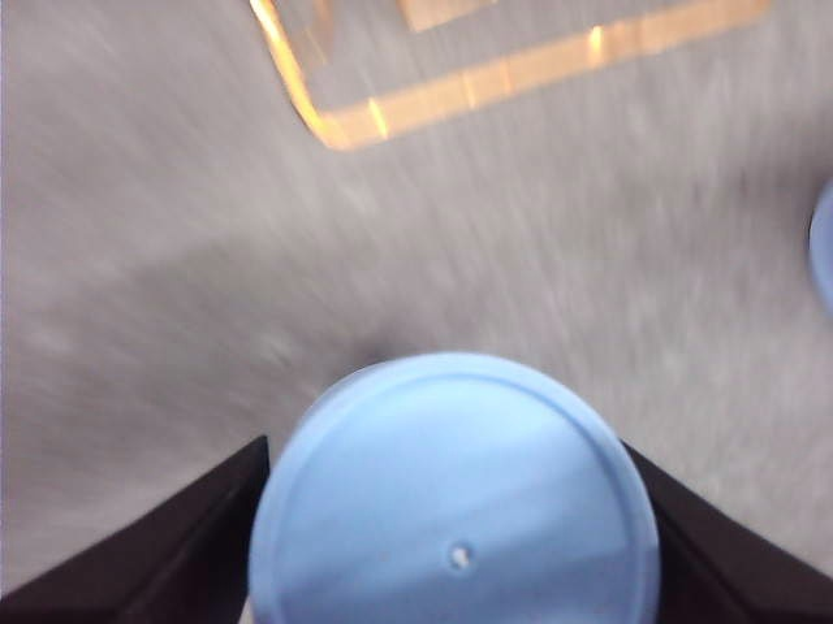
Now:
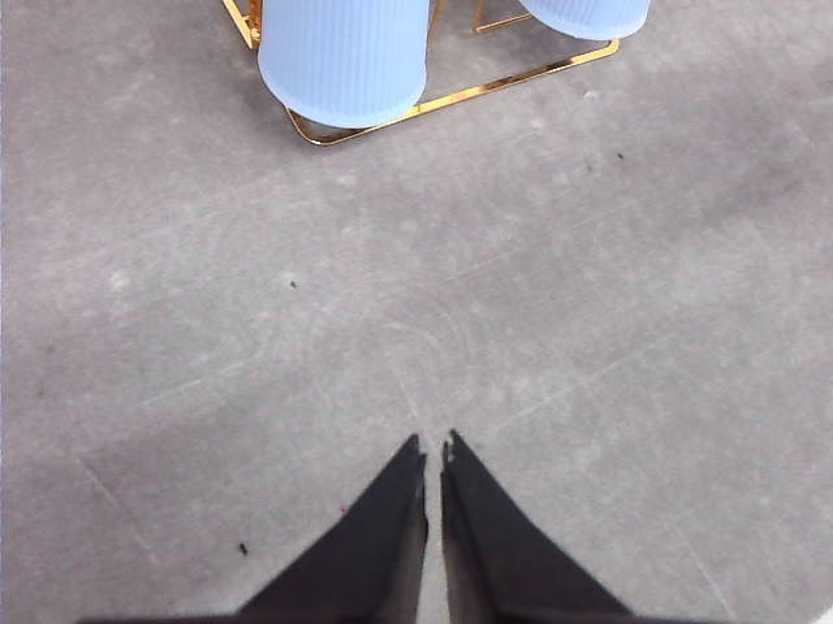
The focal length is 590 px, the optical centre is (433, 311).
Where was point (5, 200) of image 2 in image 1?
out of view
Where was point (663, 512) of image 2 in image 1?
out of view
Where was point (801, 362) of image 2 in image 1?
out of view
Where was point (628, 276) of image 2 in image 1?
[721, 367]
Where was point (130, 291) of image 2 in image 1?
[66, 356]
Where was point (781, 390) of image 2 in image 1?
out of view
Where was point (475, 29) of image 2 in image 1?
out of view
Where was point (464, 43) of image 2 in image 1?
out of view
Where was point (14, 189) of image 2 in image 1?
out of view
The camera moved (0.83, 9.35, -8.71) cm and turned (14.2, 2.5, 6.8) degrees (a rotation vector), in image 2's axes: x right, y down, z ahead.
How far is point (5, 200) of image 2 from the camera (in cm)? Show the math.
Match in image 1: out of view, so can't triangulate
Depth ≈ 29.2 cm
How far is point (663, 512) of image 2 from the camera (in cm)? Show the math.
Match in image 1: out of view, so can't triangulate
Depth ≈ 28.8 cm
